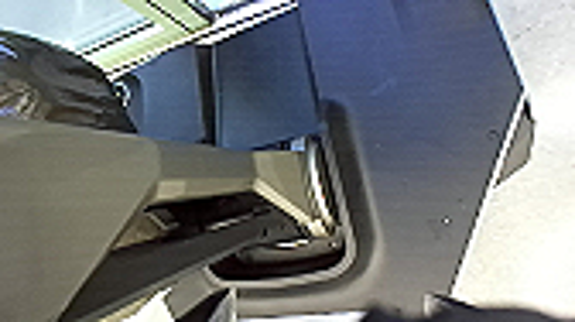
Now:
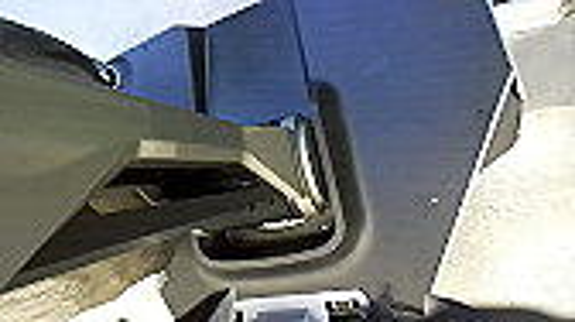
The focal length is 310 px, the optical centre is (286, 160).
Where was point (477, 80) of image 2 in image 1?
[488, 100]
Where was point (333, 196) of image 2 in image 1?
[343, 217]
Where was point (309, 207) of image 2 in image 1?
[319, 228]
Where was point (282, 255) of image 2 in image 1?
[293, 275]
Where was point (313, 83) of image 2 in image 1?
[322, 102]
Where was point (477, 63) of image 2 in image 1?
[488, 83]
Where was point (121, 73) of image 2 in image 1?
[131, 90]
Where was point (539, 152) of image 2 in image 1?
[551, 165]
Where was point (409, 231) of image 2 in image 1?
[421, 252]
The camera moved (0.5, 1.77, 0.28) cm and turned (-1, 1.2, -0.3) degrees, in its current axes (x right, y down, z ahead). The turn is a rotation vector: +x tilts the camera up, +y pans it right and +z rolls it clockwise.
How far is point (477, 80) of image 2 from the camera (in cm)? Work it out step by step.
Match in image 1: (488, 100)
Lens distortion: small
With the camera's turn undone = (488, 100) rotated by (1, -1.2, 0.3) degrees = (480, 96)
Parallax in y = 96 - 80 = 16 px
Pixels from centre = 96 - 160 = -64 px
Depth = (focal length * move down - pixels from centre * move ahead) / parallax = (310 * 1.77 - (-64) * 0.28) / 16 = (548.7 - (-17.92)) / 16 = 566.62 / 16 = 35.4 cm
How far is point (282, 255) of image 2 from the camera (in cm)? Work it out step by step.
Match in image 1: (293, 275)
Lens distortion: small
With the camera's turn undone = (293, 275) rotated by (1, -1.2, 0.3) degrees = (286, 269)
Parallax in y = 269 - 255 = 14 px
Pixels from centre = 269 - 160 = 109 px
Depth = (focal length * move down - pixels from centre * move ahead) / parallax = (310 * 1.77 - 109 * 0.28) / 14 = (548.7 - 30.52) / 14 = 518.18 / 14 = 37.0 cm
